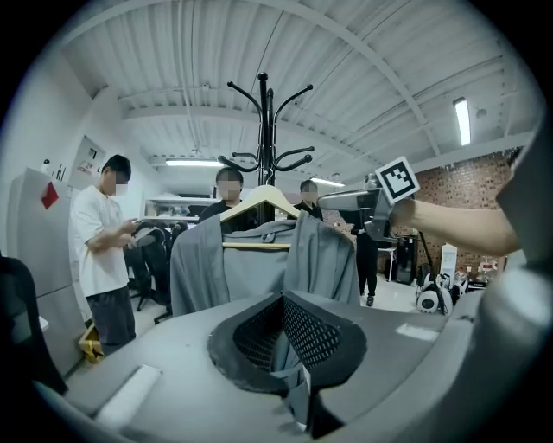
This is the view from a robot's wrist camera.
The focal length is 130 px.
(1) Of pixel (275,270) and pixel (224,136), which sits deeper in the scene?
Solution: pixel (224,136)
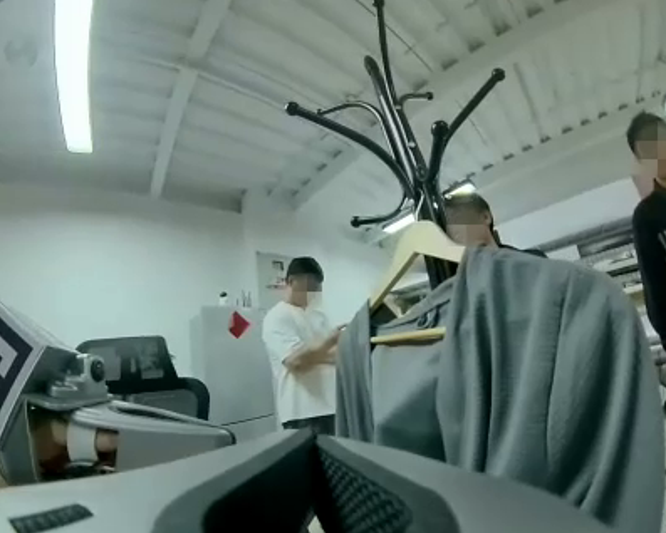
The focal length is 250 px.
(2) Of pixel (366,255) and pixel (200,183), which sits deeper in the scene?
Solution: pixel (366,255)
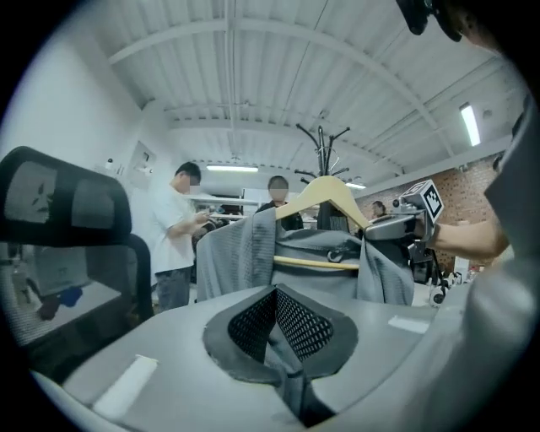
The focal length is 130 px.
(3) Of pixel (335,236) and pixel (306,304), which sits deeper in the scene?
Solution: pixel (335,236)
